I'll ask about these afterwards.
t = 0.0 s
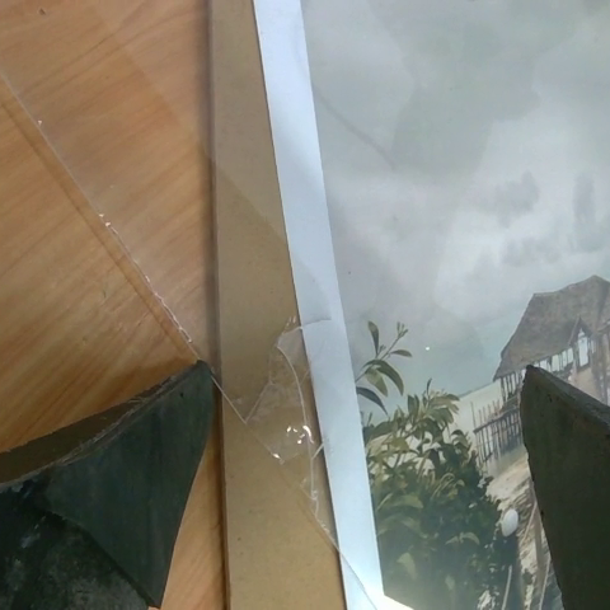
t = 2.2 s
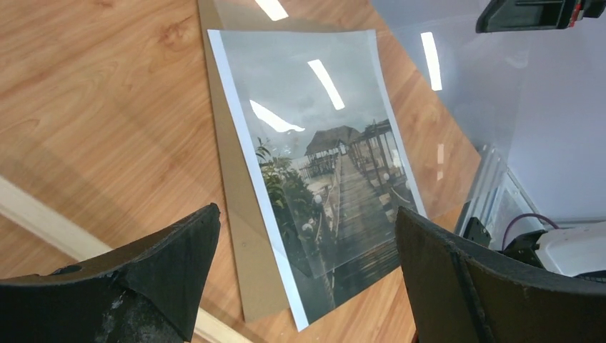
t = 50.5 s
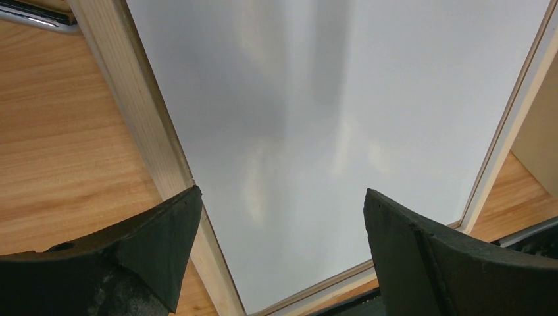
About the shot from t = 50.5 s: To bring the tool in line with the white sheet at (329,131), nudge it right.
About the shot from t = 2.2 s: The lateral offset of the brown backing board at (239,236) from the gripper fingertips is 8.2 cm to the left.
